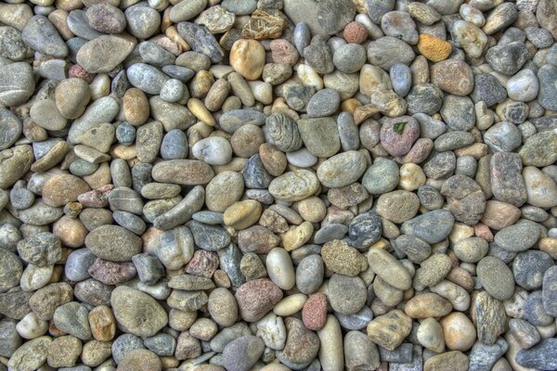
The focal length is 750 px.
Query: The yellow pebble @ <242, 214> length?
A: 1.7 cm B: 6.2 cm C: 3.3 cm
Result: C
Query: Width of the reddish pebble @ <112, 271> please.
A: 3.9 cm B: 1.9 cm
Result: B
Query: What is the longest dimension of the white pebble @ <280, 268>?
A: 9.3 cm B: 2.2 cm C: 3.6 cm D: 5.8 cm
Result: C
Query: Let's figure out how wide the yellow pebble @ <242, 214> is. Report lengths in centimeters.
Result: 2.2 cm
